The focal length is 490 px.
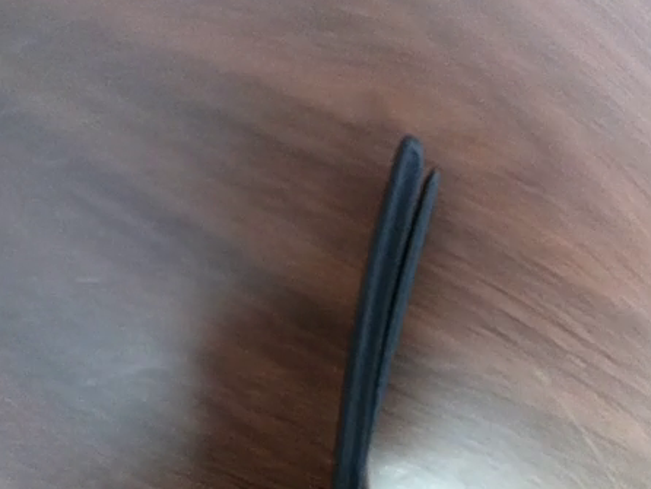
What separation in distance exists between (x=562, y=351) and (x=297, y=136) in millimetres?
70

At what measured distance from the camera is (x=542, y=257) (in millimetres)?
93

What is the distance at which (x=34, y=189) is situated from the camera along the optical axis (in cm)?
8.5

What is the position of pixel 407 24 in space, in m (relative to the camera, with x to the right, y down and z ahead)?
(0.016, -0.042, 0.087)

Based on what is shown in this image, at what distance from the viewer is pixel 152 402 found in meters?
0.089

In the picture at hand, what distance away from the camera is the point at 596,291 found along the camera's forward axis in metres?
0.094

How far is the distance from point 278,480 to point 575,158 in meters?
0.091

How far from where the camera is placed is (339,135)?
0.088 metres

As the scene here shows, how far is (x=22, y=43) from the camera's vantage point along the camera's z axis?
0.269 feet

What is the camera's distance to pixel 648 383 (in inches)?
3.82

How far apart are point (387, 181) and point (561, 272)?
41 mm

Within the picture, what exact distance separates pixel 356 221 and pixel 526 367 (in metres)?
0.047

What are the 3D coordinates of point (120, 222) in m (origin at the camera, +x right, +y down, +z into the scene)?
(-0.038, -0.004, 0.087)

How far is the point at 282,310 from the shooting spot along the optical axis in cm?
9.0

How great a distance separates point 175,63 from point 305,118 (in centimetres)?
2.7

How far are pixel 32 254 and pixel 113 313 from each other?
2.1 centimetres

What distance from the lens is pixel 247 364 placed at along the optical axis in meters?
0.090

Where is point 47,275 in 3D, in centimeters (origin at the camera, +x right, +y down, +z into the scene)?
(-5.5, 0.5, 8.6)
